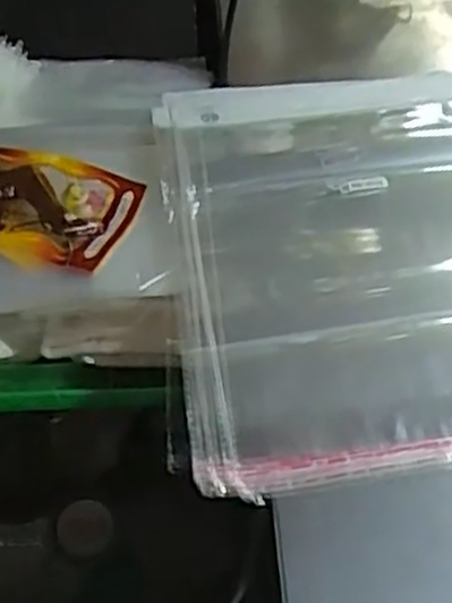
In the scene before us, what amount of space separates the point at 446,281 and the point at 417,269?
0.022m

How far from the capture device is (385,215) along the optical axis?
2.005ft

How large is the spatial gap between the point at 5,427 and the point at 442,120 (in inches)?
25.50

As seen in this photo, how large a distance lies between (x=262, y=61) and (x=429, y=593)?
2.244 feet

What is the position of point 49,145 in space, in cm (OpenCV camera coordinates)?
(-14.7, -13.0, 70.2)

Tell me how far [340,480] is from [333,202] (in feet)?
0.748

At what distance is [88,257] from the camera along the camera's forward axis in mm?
614

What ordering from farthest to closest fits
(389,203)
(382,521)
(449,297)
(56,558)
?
(56,558), (389,203), (449,297), (382,521)

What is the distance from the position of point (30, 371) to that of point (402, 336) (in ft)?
0.930

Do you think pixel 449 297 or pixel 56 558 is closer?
pixel 449 297

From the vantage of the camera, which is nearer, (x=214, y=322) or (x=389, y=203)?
(x=214, y=322)

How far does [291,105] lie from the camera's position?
2.321ft

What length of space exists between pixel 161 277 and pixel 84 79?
30.2 centimetres

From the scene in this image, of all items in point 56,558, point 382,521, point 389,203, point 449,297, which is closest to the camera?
point 382,521

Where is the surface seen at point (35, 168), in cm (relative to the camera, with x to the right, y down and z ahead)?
(-14.9, -10.5, 66.3)

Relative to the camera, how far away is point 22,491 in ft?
3.462

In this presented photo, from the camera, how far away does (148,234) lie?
62.8cm

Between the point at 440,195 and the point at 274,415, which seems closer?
the point at 274,415

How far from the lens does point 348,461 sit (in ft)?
1.621

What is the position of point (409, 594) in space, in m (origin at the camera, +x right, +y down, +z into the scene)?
(0.097, 0.153, 0.449)

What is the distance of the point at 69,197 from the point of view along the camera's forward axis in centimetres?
65.3

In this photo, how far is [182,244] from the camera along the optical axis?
0.619 m

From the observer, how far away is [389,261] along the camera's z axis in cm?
58.2
